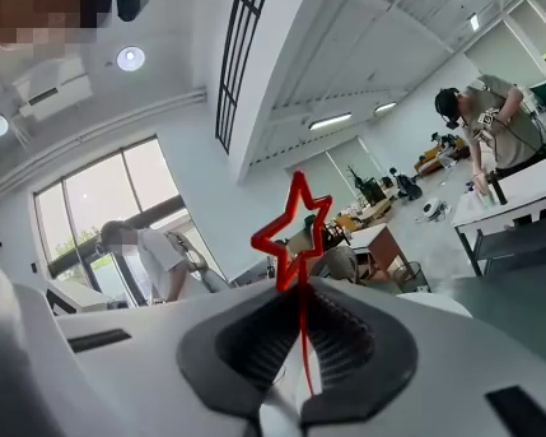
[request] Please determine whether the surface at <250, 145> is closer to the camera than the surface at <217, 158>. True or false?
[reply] true
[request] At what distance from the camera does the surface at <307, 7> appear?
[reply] approx. 0.93 m
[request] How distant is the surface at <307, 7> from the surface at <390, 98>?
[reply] approx. 4.83 m
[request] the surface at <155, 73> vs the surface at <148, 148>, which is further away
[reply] the surface at <148, 148>
